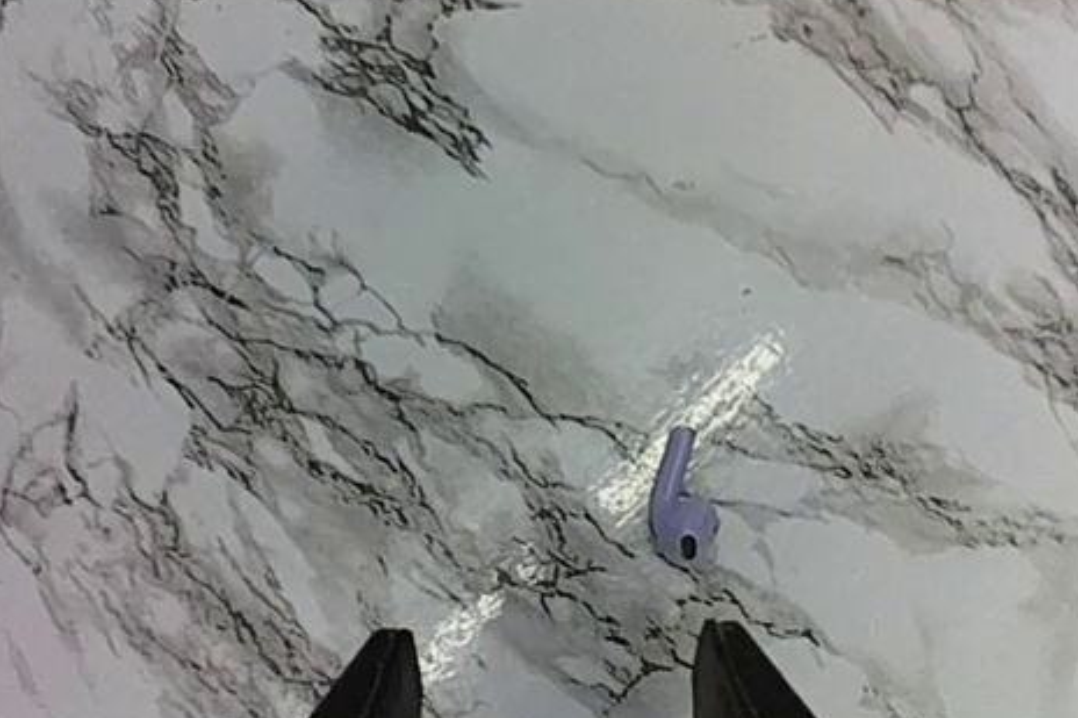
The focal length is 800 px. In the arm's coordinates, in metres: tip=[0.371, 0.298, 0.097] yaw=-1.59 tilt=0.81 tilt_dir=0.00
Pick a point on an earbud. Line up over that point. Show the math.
Earbud: at (681, 521)
Where the gripper would land: (563, 612)
Offset right in the image ≈ 0.028 m
Offset up in the image ≈ 0.022 m
Image right, in the arm's axes = (cos(yaw), sin(yaw)) = (cos(-1.59), sin(-1.59)) = (-0.019, -1.000)
Image up, in the arm's axes = (-sin(yaw), cos(yaw)) = (1.000, -0.019)
Move = offset right × image right + offset up × image up = 0.028 × (-0.019, -1.000) + 0.022 × (1.000, -0.019) = (0.021, -0.028) m
Target = tip + move = (0.371, 0.298) + (0.021, -0.028) = (0.392, 0.270) m
Length of the move = √(0.021² + (-0.028)²) = 0.035 m
Lined up before moving (within 0.02 m)? 0.035 ≥ 0.02, so no
